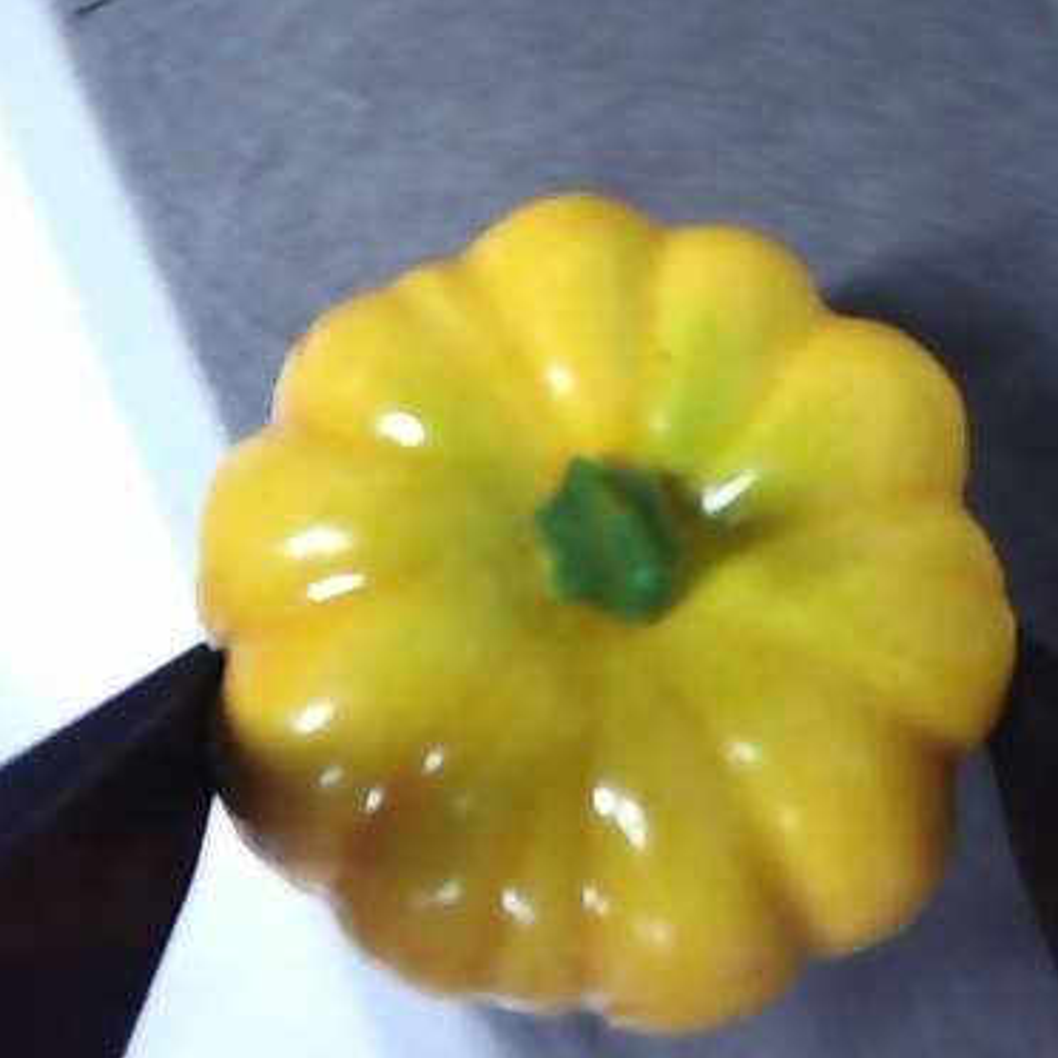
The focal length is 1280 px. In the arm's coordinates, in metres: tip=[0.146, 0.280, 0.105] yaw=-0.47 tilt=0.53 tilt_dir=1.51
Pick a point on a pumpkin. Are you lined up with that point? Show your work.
Pumpkin: at (610, 601)
Where the gripper would land: (613, 682)
Offset right in the image ≈ 0.005 m
Offset up in the image ≈ 0.010 m
Image right, in the arm's axes = (cos(yaw), sin(yaw)) = (cos(-0.47), sin(-0.47)) = (0.892, -0.453)
Image up, in the arm's axes = (-sin(yaw), cos(yaw)) = (0.453, 0.892)
Move = offset right * image right + offset up * image up = 0.005 * (0.892, -0.453) + 0.010 * (0.453, 0.892) = (0.009, 0.007) m
New position = tip + move = (0.146, 0.280) + (0.009, 0.007) = (0.155, 0.287) m
Distance to move = sqrt(0.009^2 + 0.007^2) = 0.011 m
Lined up (within 0.02 m)? 0.011 < 0.02, so yes
